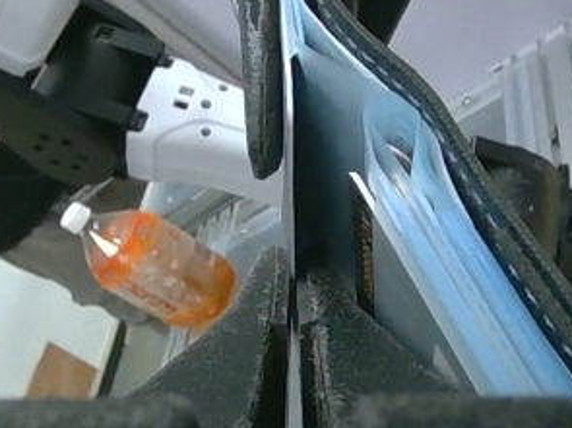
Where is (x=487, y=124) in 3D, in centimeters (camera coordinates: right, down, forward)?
(19.2, -8.5, 71.7)

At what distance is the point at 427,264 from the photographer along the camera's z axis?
99 millimetres

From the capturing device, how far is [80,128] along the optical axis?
41.9cm

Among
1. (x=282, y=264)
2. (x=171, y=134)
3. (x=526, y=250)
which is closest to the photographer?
(x=526, y=250)

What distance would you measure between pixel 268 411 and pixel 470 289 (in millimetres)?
34

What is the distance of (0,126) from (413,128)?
0.38m

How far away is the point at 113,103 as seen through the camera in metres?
0.43

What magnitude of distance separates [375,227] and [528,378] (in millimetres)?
29

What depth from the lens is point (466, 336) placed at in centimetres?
9.5

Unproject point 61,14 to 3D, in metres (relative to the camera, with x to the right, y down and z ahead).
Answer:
(-0.111, -0.098, 0.372)

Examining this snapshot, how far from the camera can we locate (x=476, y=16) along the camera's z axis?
2.279ft

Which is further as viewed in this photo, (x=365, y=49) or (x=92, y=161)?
(x=92, y=161)

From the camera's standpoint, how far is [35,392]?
275.5 cm

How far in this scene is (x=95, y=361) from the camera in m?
2.98

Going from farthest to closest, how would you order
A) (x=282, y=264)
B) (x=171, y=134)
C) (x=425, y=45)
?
(x=425, y=45), (x=171, y=134), (x=282, y=264)

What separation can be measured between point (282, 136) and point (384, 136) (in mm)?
46

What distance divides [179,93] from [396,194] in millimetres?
355

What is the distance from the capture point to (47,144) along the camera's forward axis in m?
0.43

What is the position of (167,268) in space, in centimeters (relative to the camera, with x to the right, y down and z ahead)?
(-12.9, 5.9, 84.4)

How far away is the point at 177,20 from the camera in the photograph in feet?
2.45

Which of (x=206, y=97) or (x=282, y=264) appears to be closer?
(x=282, y=264)

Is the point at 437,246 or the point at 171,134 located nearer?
the point at 437,246

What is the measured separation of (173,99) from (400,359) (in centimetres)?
36.7
